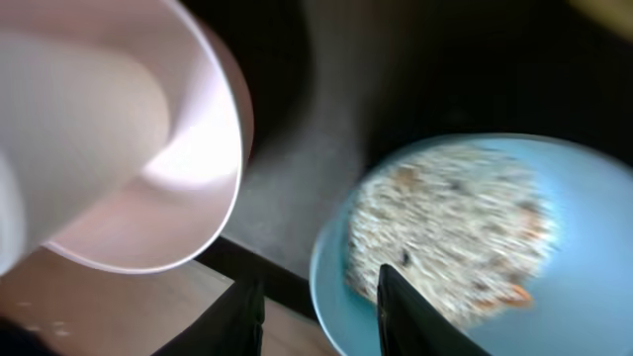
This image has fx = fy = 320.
What left-right shift would put the TCP in line with the light blue bowl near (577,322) (millimeters)?
121 to the right
Determine the vertical component, in the gripper camera image, of the light blue bowl's offset from the gripper's pointing line. Use millimeters.
51 down
What advance is still needed to bring the fingertips level with the light blue bowl (millimeters)? Number only.
35
